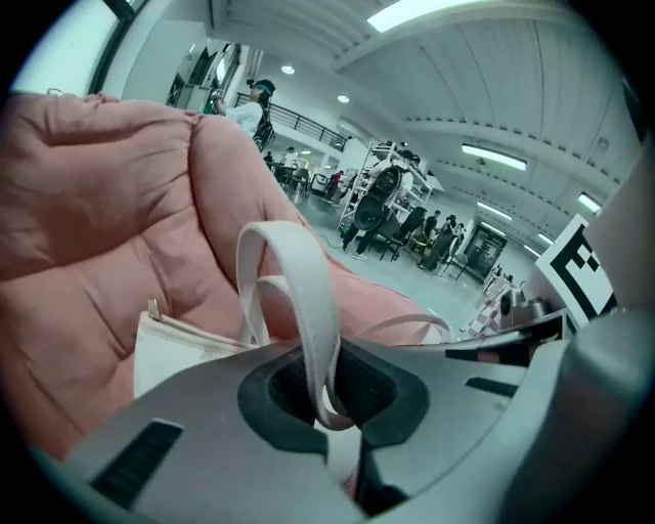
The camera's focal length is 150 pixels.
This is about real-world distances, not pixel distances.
The straight-line distance between point (193, 176) and point (358, 263) is 212.9 cm.
The image puts point (352, 284) at a depth of 32.0 cm.
The depth of point (193, 176) is 22.7 cm.
Taking depth into account, point (352, 284) and point (352, 263) are 184.0 cm apart.
Between point (233, 238) and point (358, 263), the one closer to the camera is point (233, 238).
A straight line from point (233, 238) to point (218, 225) would be 3.9 cm long.
From the viewpoint, point (352, 263) is farther than point (208, 189) by approximately 189.2 cm.
The image puts point (218, 225) at a depth of 25.7 cm.
